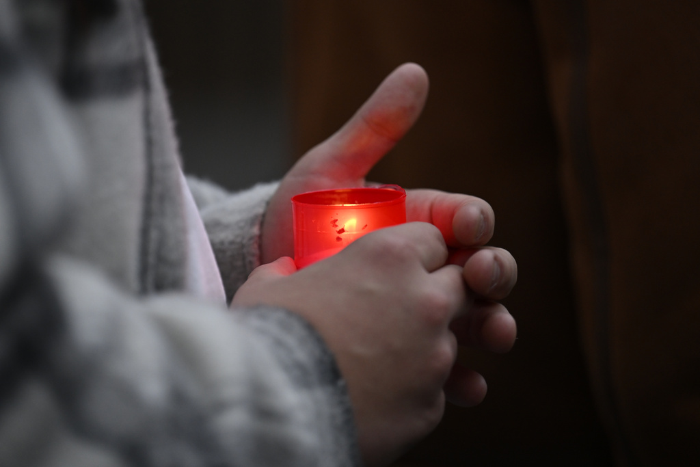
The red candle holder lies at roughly 38.7 centimetres from the camera.
